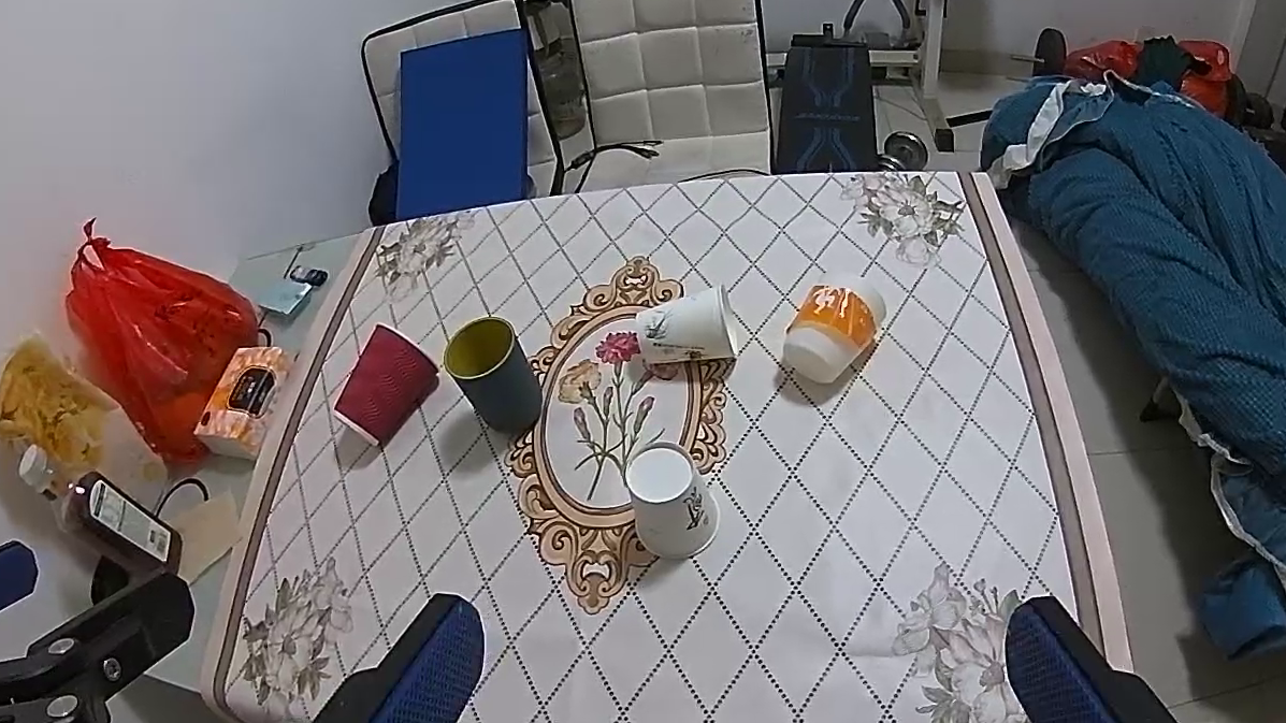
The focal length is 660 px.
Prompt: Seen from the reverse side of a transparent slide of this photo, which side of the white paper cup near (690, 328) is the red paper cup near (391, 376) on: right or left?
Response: Right.

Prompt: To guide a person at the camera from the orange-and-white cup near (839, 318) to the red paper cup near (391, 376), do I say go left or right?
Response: Left.

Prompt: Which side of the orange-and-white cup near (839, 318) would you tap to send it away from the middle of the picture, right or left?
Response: Left.

